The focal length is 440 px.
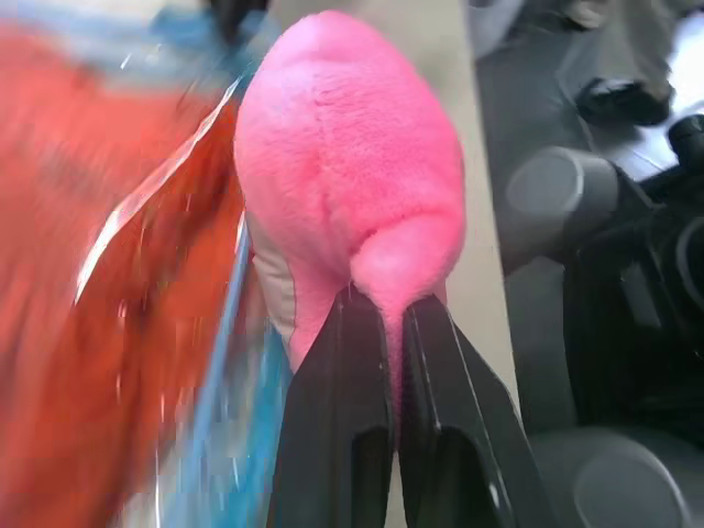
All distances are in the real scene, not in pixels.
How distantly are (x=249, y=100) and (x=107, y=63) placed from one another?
168 millimetres

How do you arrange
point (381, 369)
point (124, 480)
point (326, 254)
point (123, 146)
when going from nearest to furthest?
point (381, 369) → point (326, 254) → point (124, 480) → point (123, 146)

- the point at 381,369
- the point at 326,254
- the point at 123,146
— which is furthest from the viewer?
the point at 123,146

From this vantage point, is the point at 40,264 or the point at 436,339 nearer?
the point at 436,339

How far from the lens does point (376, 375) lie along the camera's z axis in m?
0.063

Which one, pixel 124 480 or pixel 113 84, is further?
pixel 113 84

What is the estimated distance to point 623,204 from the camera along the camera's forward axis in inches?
14.84

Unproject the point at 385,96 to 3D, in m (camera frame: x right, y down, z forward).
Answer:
(0.007, -0.034, 0.088)

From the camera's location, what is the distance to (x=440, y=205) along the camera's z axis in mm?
85

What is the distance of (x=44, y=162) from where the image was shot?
0.562 feet

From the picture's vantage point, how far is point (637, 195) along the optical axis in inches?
14.56

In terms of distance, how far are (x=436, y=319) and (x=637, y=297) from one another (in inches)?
12.63

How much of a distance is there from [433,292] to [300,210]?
3.0 centimetres

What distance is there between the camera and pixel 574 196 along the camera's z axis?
375mm

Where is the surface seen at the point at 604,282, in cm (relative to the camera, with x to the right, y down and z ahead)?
(20.9, 1.4, 35.5)

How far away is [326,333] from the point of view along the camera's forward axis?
69 millimetres

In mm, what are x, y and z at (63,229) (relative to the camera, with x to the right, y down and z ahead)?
(-105, -13, 156)

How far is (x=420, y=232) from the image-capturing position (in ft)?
0.267

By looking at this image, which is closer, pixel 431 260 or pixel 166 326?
pixel 431 260

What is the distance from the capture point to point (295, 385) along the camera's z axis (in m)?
0.063

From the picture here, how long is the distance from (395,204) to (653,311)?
0.314 meters

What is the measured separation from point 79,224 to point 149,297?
0.135 feet

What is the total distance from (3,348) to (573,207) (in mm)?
395
